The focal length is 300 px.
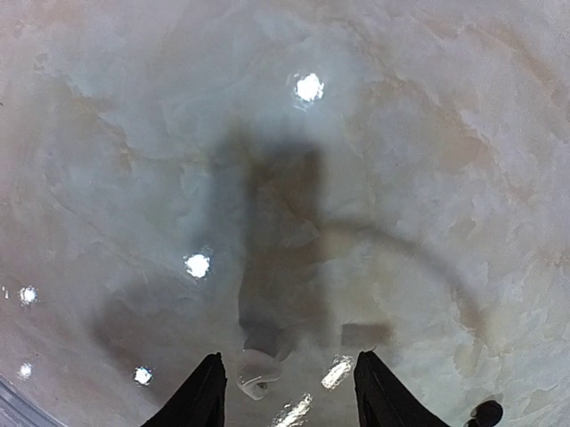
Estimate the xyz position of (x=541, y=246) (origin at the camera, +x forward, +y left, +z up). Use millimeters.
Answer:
(106, -118, -16)

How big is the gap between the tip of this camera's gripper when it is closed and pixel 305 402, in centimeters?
4.9

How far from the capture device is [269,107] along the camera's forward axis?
0.094 metres

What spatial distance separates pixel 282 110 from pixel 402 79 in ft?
0.139

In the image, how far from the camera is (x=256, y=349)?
11.6cm

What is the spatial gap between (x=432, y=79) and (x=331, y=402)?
144mm

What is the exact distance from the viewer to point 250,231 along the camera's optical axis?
0.104m

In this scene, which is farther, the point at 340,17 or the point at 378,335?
the point at 378,335

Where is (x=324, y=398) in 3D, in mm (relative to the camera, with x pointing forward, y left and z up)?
(124, -18, -88)

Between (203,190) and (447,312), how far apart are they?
0.110m

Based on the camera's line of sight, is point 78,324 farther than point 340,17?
Yes

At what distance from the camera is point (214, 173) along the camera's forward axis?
0.099 meters

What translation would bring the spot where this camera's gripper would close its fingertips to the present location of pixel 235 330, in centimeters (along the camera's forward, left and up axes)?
(2.1, 2.1, 0.6)

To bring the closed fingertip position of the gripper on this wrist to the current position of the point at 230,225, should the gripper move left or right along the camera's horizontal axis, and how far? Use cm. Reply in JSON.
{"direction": "left", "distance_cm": 2.1}

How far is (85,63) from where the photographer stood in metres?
0.089

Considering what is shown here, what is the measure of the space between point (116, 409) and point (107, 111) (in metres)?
0.158

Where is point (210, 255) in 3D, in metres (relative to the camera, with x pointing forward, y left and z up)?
(0.106, 0.027, -0.016)

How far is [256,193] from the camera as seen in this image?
10.1 centimetres

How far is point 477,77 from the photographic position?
0.090 m

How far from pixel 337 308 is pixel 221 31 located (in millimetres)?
108

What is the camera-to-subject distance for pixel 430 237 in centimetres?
10.4

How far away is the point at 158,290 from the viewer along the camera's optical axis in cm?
11.0

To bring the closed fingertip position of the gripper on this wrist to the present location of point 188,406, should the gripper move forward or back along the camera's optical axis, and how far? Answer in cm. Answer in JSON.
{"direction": "back", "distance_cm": 3.2}

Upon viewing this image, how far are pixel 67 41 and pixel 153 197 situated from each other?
0.251ft
